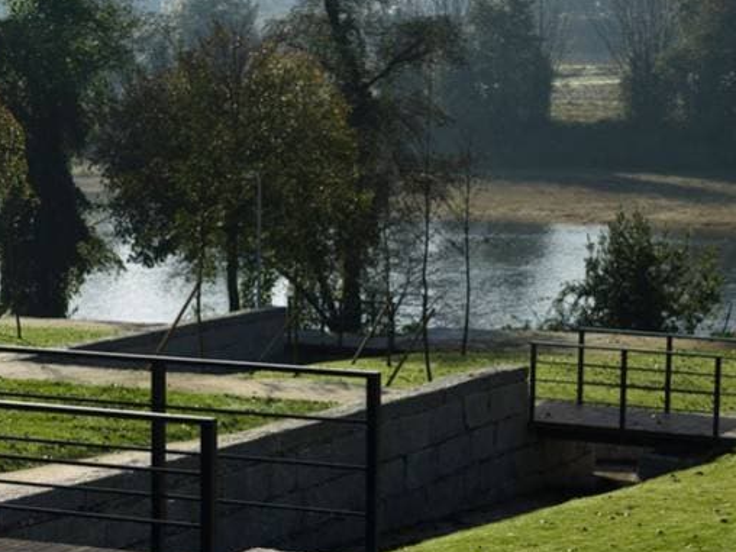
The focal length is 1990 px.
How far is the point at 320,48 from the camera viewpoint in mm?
44052

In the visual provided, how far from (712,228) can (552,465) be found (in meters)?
53.3

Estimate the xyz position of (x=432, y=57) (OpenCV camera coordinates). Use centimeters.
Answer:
(144, -491, 4479)

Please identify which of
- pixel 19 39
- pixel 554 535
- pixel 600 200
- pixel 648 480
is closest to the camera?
pixel 554 535

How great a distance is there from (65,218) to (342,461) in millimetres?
30735

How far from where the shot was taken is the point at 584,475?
19.4 metres

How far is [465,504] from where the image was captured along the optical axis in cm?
1720

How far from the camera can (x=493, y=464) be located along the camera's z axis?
58.7ft

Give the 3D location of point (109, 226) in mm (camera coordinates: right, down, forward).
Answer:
(-8631, -1645, 66276)

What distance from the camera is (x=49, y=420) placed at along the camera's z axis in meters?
15.4

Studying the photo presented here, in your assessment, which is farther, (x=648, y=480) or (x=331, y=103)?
(x=331, y=103)

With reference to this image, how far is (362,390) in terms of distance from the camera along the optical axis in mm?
19997

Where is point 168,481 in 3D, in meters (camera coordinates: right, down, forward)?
(-1.27, 1.31, 12.59)

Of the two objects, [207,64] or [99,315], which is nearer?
[207,64]

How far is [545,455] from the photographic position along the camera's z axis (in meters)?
18.9

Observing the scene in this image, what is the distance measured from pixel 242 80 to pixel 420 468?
20168mm

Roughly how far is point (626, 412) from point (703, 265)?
1587 centimetres

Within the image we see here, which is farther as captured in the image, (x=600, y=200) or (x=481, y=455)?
(x=600, y=200)

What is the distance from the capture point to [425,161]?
41127 millimetres

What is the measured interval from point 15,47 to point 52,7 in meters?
1.66

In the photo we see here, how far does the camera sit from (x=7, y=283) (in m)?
41.6

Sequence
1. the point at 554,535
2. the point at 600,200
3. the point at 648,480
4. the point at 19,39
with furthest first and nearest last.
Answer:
the point at 600,200 > the point at 19,39 > the point at 648,480 > the point at 554,535

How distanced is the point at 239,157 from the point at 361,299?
9298 mm
